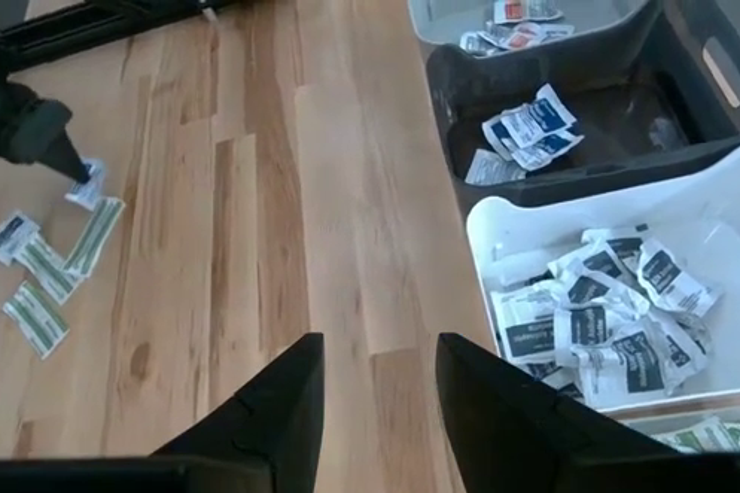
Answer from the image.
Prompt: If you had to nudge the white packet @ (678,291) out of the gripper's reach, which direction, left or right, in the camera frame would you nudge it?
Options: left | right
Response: right

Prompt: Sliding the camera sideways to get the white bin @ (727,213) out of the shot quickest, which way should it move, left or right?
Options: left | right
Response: left

